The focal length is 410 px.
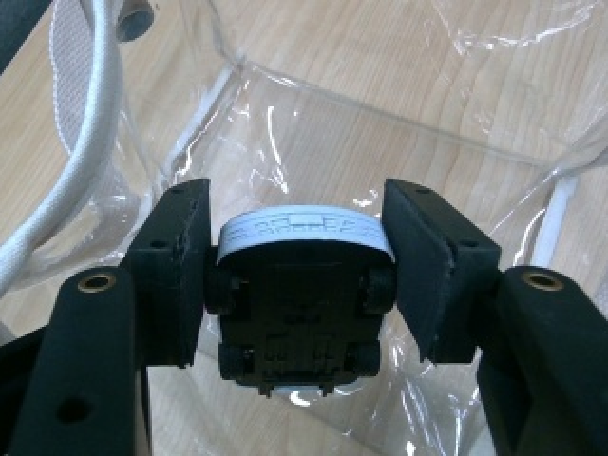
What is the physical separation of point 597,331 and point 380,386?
189 millimetres

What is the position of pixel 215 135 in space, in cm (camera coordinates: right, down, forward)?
(-6.4, -6.7, 29.5)

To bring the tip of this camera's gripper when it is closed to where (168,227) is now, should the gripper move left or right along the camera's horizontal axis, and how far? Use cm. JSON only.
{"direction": "left", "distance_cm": 2.5}

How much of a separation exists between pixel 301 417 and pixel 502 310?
0.636ft

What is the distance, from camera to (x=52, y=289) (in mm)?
278

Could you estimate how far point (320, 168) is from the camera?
28.2 cm

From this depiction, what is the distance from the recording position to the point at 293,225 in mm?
99

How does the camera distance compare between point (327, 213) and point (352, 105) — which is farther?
point (352, 105)

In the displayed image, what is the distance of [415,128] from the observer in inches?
11.13

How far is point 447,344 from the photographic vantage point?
0.087 m

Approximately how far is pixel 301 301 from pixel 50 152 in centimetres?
29.7

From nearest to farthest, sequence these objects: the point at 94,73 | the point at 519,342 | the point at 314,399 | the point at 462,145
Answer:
the point at 519,342 → the point at 94,73 → the point at 314,399 → the point at 462,145

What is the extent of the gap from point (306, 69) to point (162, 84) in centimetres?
11.4

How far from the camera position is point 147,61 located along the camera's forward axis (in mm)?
324

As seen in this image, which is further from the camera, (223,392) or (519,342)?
(223,392)

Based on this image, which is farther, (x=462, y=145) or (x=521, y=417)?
(x=462, y=145)

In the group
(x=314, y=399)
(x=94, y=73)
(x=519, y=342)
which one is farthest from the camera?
(x=314, y=399)

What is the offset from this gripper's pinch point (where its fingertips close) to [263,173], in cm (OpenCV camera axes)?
(-2.5, -3.3, 17.7)

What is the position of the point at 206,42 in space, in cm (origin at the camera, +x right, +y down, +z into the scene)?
(-7.8, -14.7, 32.2)

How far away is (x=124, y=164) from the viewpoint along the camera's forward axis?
11.84 inches

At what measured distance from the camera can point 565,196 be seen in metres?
0.264

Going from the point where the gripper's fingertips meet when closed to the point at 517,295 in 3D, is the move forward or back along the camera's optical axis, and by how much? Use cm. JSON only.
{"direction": "back", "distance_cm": 3.5}

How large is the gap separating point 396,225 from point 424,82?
220 mm

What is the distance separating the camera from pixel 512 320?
0.235 ft

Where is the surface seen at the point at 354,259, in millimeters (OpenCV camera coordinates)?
(12, 7, 99)

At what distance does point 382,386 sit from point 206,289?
0.175 m

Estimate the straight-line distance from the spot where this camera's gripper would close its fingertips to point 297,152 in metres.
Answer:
0.185
